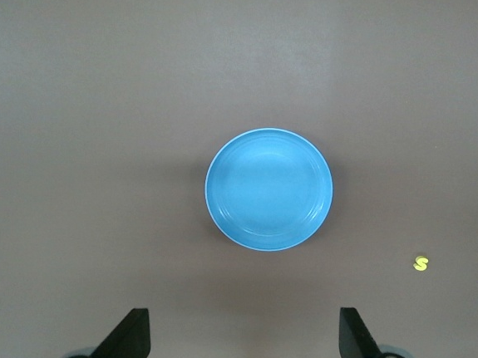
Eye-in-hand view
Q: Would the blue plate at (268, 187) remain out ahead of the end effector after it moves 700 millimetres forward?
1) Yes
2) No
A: 2
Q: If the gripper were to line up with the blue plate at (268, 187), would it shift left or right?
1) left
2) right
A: 2
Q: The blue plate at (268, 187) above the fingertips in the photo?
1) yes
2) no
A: 1
